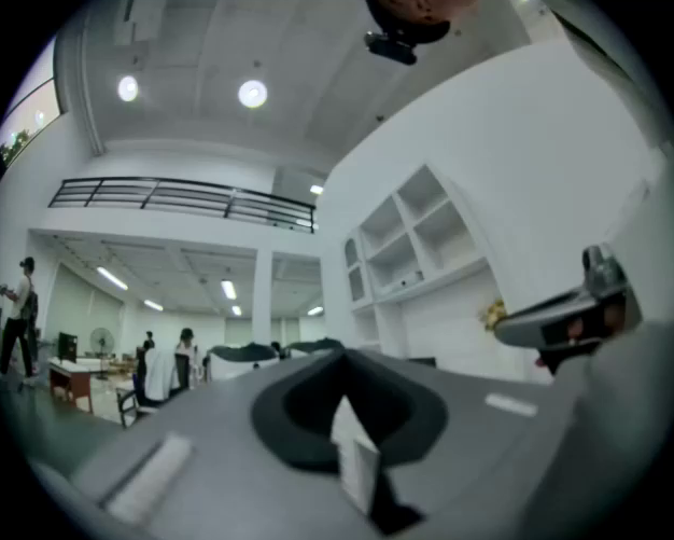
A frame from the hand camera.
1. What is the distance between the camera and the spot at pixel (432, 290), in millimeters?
About 920 millimeters.
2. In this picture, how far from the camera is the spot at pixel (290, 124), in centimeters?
That's 329.5 centimeters.
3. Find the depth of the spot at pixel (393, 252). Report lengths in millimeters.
That's 1090 millimeters.
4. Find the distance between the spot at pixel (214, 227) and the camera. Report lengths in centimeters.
Close to 195.9 centimeters.
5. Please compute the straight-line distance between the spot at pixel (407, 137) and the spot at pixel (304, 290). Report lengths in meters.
I'd say 4.141 meters.
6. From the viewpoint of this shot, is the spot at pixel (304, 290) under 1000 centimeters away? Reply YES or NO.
YES
